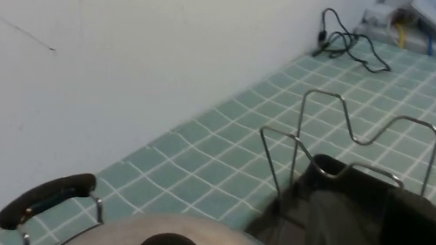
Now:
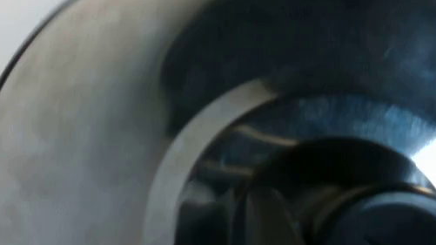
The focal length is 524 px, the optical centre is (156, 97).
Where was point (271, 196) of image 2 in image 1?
on the gripper
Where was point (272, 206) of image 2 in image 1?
on the gripper
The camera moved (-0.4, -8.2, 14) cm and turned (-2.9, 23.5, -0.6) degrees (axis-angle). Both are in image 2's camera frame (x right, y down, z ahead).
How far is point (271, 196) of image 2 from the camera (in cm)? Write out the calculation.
Match in image 1: it moves with the camera, so can't triangulate
Depth ≈ 10.7 cm
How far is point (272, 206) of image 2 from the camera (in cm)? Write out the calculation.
Match in image 1: it moves with the camera, so can't triangulate
Depth ≈ 10.2 cm
